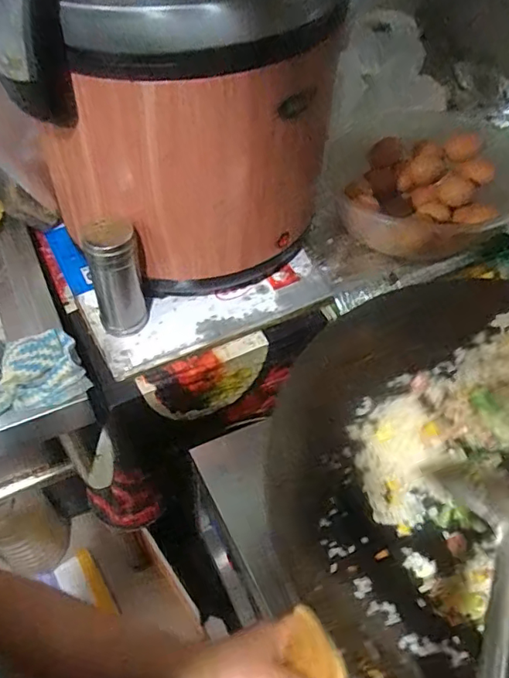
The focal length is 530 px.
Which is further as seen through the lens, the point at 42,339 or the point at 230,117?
the point at 42,339

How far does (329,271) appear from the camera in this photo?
0.804 meters

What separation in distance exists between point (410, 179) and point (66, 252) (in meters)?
0.552

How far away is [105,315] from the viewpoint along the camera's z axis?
26.51 inches

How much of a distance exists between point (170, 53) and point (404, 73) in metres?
0.772

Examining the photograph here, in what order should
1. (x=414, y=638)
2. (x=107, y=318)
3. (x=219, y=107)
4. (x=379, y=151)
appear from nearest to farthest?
(x=414, y=638), (x=219, y=107), (x=107, y=318), (x=379, y=151)

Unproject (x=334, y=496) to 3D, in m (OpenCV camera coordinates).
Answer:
(0.077, 0.158, 0.534)

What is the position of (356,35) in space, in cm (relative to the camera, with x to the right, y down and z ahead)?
(18.7, -57.8, 108.1)

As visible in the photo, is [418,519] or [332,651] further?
[418,519]

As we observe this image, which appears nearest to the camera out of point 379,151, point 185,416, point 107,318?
point 107,318

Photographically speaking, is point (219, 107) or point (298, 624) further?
point (219, 107)

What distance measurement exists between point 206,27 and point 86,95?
5.84 inches

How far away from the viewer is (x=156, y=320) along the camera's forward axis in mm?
721

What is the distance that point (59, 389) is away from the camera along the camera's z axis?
600mm

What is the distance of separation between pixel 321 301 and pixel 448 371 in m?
0.232

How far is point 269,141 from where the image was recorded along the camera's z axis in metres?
0.581

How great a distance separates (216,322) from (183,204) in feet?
0.570

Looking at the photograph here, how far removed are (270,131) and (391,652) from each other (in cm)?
50.9

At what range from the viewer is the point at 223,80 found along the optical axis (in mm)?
520

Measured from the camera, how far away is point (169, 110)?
0.528 metres

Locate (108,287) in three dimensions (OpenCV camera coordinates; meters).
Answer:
(-0.181, -0.062, 0.638)

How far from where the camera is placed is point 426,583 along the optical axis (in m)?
0.517

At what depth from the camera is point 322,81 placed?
608 mm
